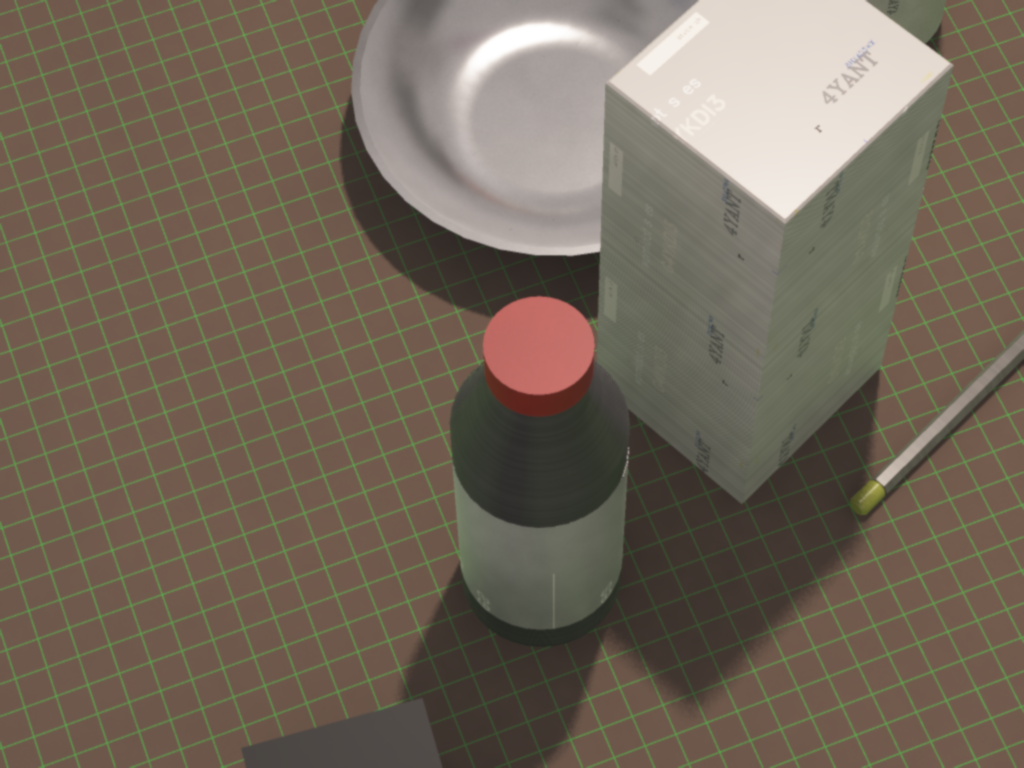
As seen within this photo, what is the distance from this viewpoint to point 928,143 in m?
0.731

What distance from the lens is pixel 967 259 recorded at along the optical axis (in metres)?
0.878

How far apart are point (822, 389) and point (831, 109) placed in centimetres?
14.7

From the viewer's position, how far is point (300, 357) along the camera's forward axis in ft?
2.835

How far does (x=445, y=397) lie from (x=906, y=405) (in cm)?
15.4

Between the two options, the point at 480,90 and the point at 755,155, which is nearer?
the point at 755,155

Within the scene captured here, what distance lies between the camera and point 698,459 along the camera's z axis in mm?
837

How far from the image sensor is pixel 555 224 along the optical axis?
87.8cm

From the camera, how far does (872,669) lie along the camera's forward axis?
31.86 inches

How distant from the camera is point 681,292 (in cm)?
75.7

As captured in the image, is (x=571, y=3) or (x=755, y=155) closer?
(x=755, y=155)

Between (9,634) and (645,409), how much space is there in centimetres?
21.8

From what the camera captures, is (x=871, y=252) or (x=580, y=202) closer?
(x=871, y=252)

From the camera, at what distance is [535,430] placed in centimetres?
70.1

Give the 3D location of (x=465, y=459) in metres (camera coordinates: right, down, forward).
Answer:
(-0.013, 0.021, 0.723)

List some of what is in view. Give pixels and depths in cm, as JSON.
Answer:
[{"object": "bowl", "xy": [499, 110], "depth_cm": 90.4}, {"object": "bottle", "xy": [540, 477], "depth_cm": 71.2}]

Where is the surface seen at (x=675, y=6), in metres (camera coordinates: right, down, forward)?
(0.058, -0.134, 0.908)

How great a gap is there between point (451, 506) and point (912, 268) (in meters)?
0.180
